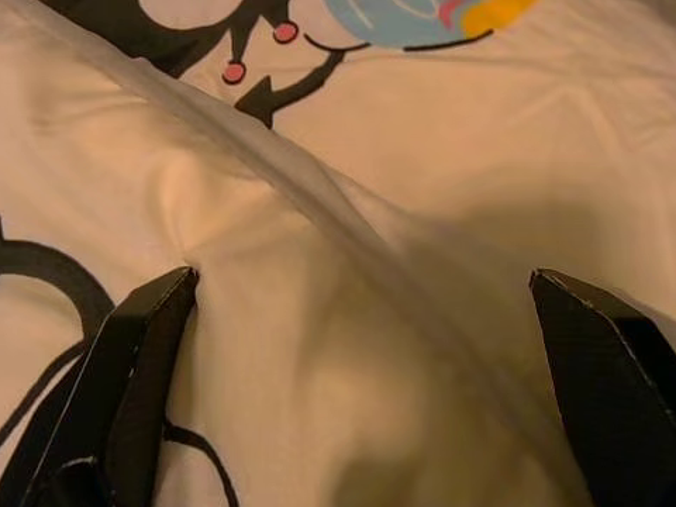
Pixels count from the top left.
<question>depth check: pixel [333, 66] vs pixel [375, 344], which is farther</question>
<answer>pixel [333, 66]</answer>
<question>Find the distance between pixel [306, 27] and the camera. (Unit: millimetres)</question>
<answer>164 millimeters</answer>
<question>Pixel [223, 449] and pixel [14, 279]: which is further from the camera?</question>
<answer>pixel [14, 279]</answer>
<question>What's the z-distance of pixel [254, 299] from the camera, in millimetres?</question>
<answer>105 millimeters</answer>
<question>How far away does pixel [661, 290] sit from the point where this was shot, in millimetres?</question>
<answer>122 millimeters</answer>
